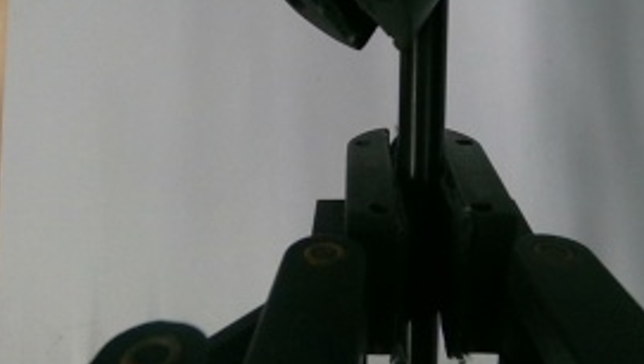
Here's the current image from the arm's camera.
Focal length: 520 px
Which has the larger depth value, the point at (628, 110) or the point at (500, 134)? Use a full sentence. Out of the point at (628, 110) and the point at (500, 134), the one further from the camera is the point at (500, 134).
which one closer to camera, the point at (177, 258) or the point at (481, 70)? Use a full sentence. Of the point at (177, 258) and the point at (481, 70), nearest the camera position is the point at (481, 70).
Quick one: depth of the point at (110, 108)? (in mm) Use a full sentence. By my estimate, the point at (110, 108) is 296 mm from the camera.
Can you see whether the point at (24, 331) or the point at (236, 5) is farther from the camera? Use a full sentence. Of the point at (24, 331) and the point at (236, 5), the one sitting further away is the point at (24, 331).
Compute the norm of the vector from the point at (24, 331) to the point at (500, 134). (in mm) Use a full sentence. The estimated distance from the point at (500, 134) to the point at (24, 331) is 339 mm.
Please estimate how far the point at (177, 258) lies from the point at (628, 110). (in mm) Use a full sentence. The actual distance between the point at (177, 258) and the point at (628, 110) is close to 200 mm.
